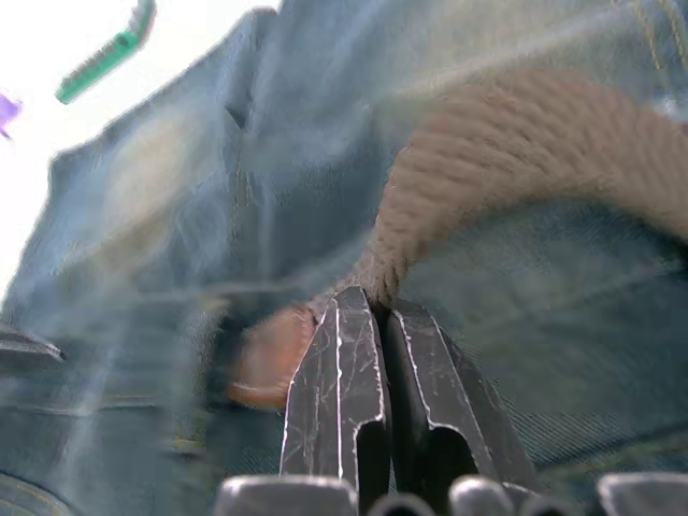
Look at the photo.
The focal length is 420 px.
Operator: Say the depth of the belt near (505, 161).
Robot: The belt near (505, 161) sits about 8.1 cm away.
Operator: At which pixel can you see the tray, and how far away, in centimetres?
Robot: I'd need a view that shows the tray, and this one doesn't.
